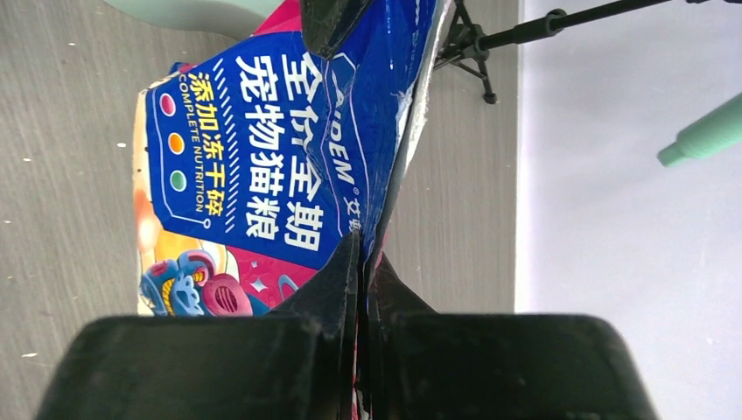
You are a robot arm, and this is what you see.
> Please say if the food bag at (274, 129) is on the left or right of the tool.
Left, I think.
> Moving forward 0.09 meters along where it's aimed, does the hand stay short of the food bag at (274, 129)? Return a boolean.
false
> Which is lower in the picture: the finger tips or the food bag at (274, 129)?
In the picture, the finger tips appear lower than the food bag at (274, 129).
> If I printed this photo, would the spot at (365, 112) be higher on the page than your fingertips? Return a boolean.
True.
